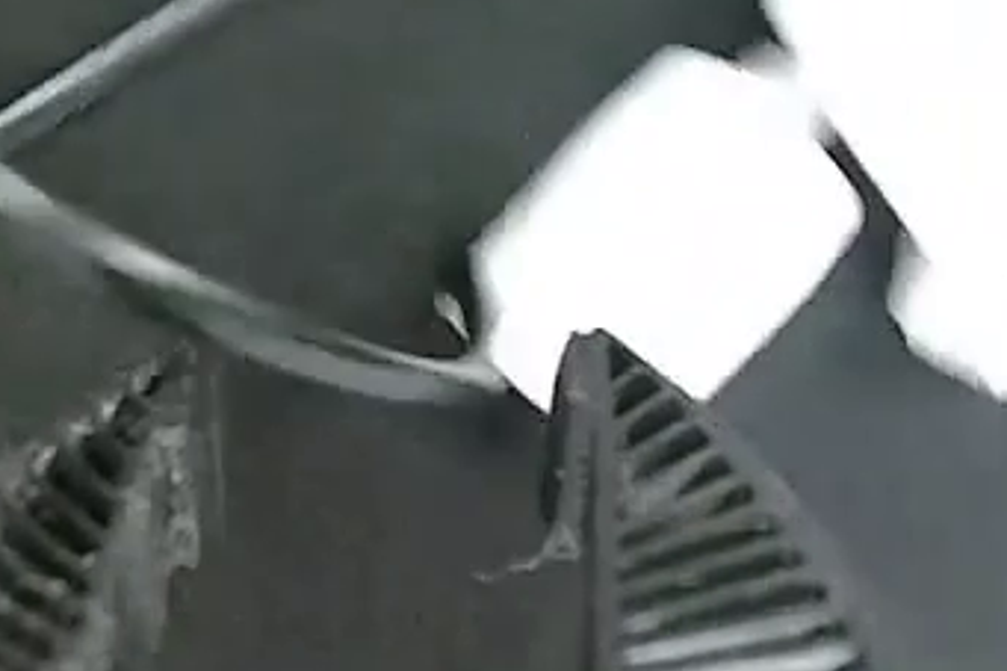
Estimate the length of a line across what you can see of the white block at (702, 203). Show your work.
True size ≈ 5.5 cm
Edges: (516, 390), (809, 97)
Apparent size = √((809 - 516)² + (390 - 97)²) = 414 px
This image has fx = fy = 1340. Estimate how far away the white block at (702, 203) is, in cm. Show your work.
Distance from the camera = focal length · true size / apparent size = 1340 · 5.5 / 414 = 17.8 cm
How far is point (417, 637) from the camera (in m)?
0.206
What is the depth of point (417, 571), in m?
0.202
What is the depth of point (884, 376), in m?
0.217
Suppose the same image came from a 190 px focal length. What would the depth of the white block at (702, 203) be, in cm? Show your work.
Distance from the camera = focal length · true size / apparent size = 190 · 5.5 / 414 = 2.5 cm
